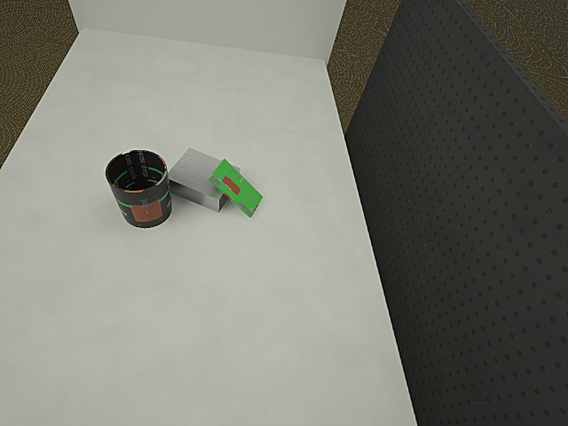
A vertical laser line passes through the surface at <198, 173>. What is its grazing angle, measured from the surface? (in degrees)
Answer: 90
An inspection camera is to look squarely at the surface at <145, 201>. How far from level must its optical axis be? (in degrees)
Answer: 1
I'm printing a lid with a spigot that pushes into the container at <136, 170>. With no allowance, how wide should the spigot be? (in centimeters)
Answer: 7.2
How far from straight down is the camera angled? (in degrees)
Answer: 37
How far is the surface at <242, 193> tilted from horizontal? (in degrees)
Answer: 36
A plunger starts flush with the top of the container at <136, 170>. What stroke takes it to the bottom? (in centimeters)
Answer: 8.2
